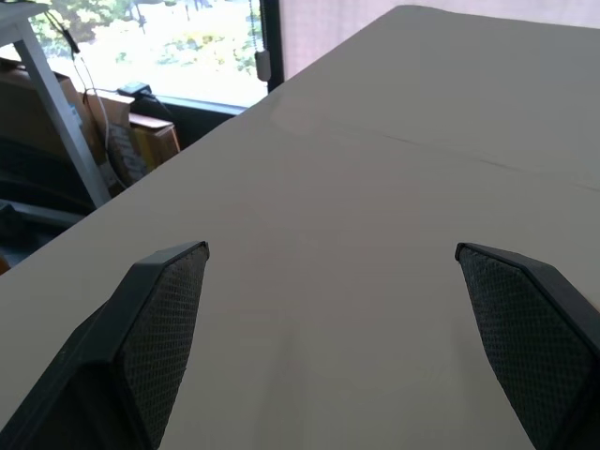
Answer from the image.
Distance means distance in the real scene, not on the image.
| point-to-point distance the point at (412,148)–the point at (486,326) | 9.6 in |
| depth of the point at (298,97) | 15.8 in |
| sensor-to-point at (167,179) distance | 11.5 in |
